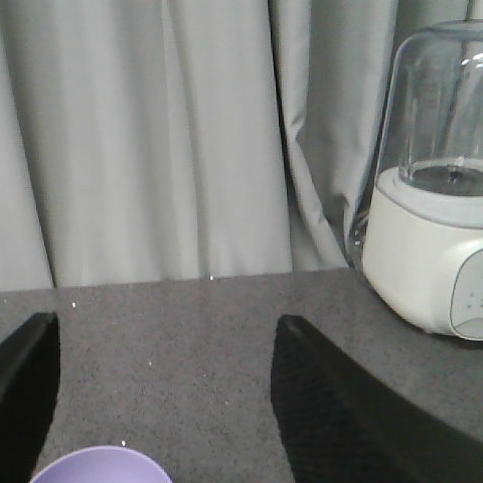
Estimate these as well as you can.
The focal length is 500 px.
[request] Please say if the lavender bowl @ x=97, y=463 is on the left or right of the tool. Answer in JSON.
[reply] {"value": "left"}
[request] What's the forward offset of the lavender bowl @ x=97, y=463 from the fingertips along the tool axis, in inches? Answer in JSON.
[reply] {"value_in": 9.4}
